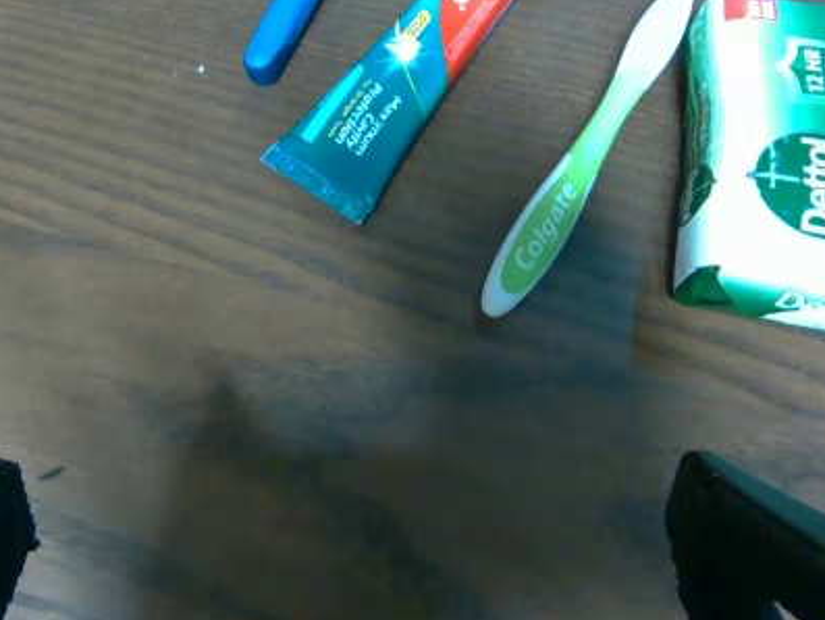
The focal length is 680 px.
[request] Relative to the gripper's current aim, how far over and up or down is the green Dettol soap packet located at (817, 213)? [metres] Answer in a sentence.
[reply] Correction is 0.111 m right and 0.014 m up.
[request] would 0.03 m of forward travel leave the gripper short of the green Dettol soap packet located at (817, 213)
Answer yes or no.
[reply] yes
